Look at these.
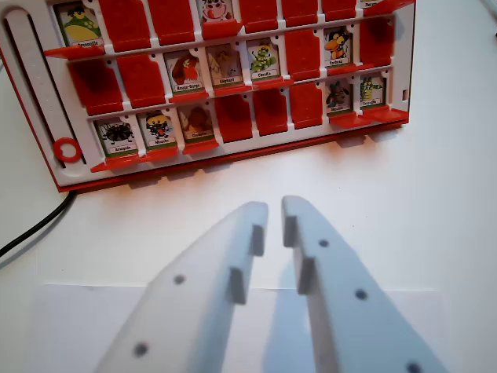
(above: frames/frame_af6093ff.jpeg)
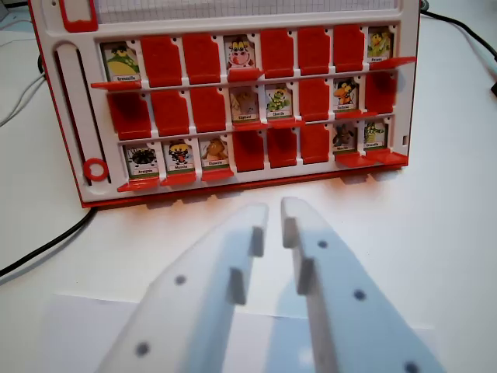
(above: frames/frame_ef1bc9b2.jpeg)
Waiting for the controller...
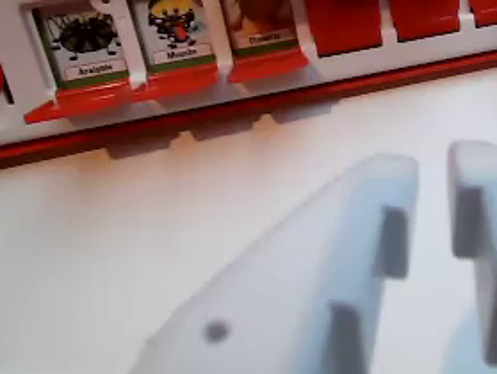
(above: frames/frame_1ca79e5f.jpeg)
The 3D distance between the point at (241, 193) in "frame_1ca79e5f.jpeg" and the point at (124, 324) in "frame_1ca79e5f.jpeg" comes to 0.06 meters.
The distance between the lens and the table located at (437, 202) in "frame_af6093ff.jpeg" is 0.23 meters.
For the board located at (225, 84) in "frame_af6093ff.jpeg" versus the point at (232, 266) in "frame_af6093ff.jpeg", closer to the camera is the point at (232, 266) in "frame_af6093ff.jpeg".
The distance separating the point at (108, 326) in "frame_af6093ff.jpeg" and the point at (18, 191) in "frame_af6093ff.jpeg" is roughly 0.14 meters.
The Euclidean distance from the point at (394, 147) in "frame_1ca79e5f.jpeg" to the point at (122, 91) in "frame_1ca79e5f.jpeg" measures 0.10 meters.
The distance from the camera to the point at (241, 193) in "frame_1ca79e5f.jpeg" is 0.24 meters.
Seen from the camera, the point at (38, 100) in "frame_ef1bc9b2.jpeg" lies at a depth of 0.29 meters.
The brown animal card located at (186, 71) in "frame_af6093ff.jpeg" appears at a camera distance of 0.21 meters.
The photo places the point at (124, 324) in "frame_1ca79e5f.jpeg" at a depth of 0.23 meters.
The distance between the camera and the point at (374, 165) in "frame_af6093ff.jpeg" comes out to 0.24 meters.
